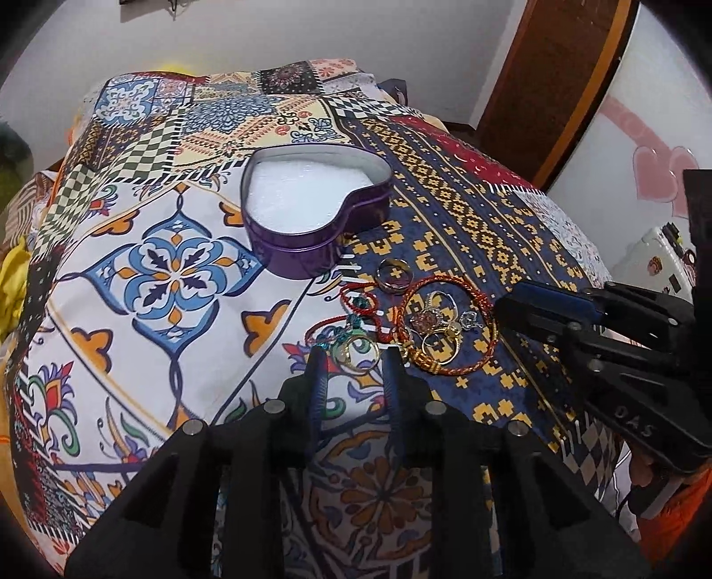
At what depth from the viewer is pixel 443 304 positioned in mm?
150

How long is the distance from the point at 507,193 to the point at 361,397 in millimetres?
229

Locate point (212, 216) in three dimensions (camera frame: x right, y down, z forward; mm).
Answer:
(-102, -50, 170)

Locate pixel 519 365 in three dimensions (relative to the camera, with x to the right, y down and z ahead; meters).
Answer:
(0.091, 0.044, 0.130)

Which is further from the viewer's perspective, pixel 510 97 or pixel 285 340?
pixel 510 97

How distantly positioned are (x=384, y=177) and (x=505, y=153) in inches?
77.65

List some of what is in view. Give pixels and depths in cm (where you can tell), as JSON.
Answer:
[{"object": "purple heart-shaped tin", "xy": [312, 214], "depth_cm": 14.6}, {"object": "gold ring", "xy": [356, 352]}, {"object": "wooden door", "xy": [556, 80]}]

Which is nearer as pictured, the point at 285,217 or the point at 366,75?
the point at 285,217

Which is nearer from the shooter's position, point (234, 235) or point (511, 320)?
point (511, 320)

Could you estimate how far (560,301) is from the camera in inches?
4.40

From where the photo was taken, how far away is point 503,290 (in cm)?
15.8

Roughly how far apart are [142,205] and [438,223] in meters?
0.219

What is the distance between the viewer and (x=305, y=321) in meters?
0.138

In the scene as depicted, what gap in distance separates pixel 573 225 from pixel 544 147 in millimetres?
1604

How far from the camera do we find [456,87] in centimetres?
146.8

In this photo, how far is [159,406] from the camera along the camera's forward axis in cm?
7.5

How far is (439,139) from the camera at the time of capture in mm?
270

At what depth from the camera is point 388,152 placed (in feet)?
0.775
